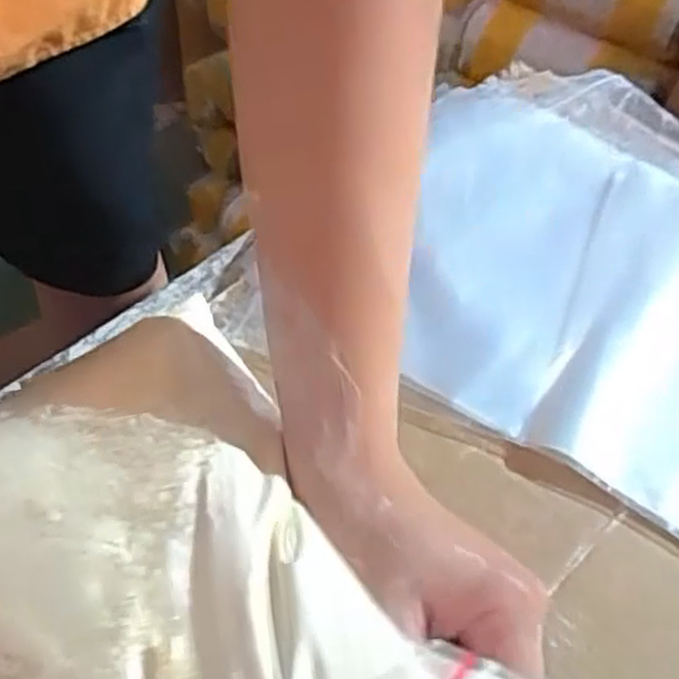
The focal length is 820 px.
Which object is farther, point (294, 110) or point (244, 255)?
point (244, 255)

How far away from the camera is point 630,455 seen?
0.415 meters

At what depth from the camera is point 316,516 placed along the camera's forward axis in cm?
28.0

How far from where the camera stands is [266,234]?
0.319 metres

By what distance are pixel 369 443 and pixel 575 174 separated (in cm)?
32.2

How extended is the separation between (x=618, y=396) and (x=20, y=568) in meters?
0.311

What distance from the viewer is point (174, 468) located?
0.286 m

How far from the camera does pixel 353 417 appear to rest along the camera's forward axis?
0.291 metres

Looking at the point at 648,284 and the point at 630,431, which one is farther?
the point at 648,284

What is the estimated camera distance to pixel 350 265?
305 millimetres

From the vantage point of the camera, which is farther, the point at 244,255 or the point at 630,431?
the point at 244,255

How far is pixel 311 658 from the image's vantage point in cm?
22.8

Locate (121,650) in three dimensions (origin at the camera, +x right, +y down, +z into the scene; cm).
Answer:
(-6.8, 9.7, 23.7)

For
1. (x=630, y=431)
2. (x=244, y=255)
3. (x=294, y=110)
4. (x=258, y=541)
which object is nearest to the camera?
(x=258, y=541)

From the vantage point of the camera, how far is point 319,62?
0.305 m

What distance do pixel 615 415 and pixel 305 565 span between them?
23.5 cm

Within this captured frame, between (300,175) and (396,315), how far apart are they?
0.061 meters

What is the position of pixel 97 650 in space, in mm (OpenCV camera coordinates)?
(-77, 99, 243)

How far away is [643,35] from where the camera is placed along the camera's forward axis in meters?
0.910

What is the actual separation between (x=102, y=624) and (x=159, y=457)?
0.066m

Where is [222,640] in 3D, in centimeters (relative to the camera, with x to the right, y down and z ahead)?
(-3.6, 9.1, 23.4)

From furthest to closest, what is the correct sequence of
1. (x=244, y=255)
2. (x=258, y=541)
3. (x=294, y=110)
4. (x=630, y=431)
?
1. (x=244, y=255)
2. (x=630, y=431)
3. (x=294, y=110)
4. (x=258, y=541)

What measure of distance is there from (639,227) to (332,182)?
11.09 inches
